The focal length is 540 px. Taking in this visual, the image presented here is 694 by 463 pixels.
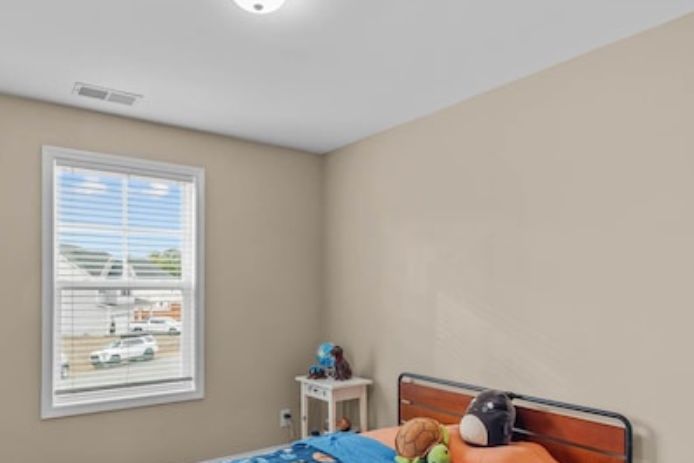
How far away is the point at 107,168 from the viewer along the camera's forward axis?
3.51 metres

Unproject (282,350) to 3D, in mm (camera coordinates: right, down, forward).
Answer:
(-524, 957, 4217)

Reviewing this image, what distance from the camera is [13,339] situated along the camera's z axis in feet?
10.0

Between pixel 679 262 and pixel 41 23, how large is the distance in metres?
2.99

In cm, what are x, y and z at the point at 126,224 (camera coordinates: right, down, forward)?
(-150, -4, 359)

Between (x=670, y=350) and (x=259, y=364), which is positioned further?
(x=259, y=364)

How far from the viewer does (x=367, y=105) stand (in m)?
3.51

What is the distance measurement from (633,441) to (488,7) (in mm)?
2038

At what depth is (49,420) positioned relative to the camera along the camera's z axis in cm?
313

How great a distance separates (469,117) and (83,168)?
246 centimetres

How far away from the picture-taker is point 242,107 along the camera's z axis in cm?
349

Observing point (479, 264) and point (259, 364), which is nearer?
point (479, 264)

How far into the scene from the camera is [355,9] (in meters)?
2.39

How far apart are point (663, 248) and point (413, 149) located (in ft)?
5.66

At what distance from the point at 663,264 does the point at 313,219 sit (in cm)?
263

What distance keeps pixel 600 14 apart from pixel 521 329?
1.55 metres

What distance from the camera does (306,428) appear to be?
13.2ft

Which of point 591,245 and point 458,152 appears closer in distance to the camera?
point 591,245

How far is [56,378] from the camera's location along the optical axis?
3222 mm

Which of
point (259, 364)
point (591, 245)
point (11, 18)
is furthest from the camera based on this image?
point (259, 364)

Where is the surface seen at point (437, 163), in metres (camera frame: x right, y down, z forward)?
(0.58, -0.43, 3.62)

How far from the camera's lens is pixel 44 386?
3119 mm

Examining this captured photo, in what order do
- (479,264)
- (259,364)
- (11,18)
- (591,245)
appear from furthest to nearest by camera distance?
(259,364) > (479,264) > (591,245) > (11,18)
